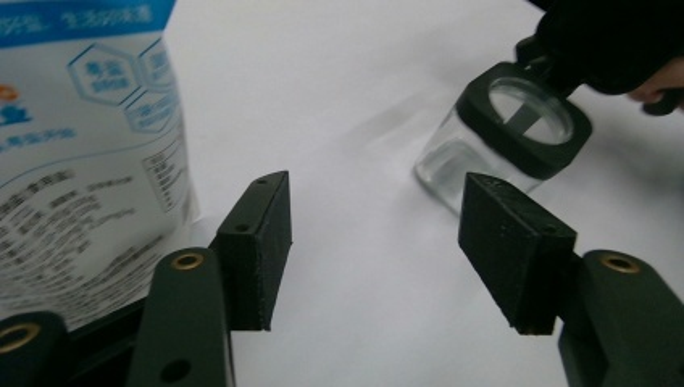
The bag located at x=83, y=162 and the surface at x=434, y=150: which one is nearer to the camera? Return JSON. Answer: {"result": "bag located at x=83, y=162"}
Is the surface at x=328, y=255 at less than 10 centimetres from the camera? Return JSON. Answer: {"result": false}
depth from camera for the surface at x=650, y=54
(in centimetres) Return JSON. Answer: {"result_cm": 20.5}
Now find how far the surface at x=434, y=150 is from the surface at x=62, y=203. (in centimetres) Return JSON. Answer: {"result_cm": 20.6}
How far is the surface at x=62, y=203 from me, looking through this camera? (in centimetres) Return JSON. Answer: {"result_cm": 9.1}
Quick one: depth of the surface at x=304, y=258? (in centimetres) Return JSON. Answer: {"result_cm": 21.0}
